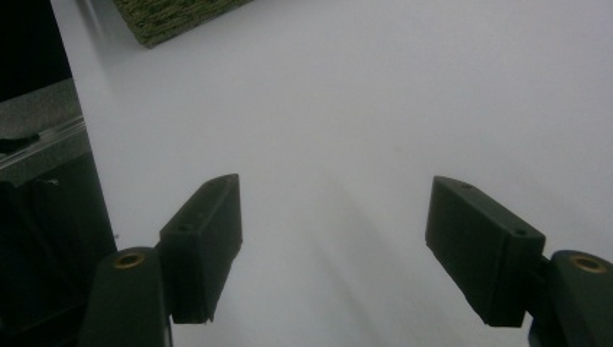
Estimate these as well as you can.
1. Tell me how far into the scene pixel (333, 31) sits, measured from the camera. Round it.
about 30 cm
2. Which is nearer to us in this shot, pixel (352, 86) or pixel (586, 180)?
pixel (586, 180)
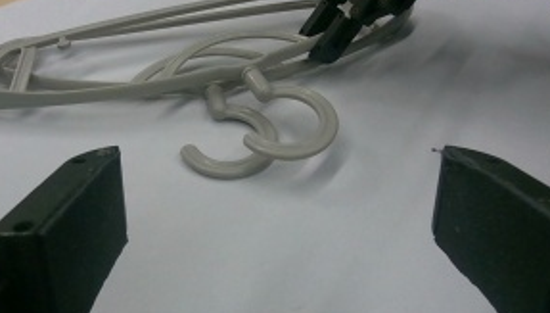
3. Tell me how far into the scene pixel (305, 194) sits, measured from the camera. Round it.
about 25 cm
4. Which is nearer to us in this shot, pixel (20, 77) or pixel (98, 214)?
pixel (98, 214)
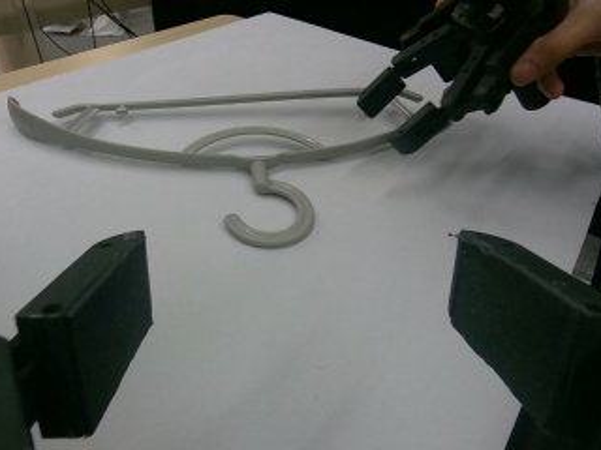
5. Tell me how far into the scene pixel (481, 323) sits, measured from the camera. Round it.
about 9 cm
6. Which is nearer to us in this shot, pixel (207, 113) or pixel (96, 400)?
pixel (96, 400)
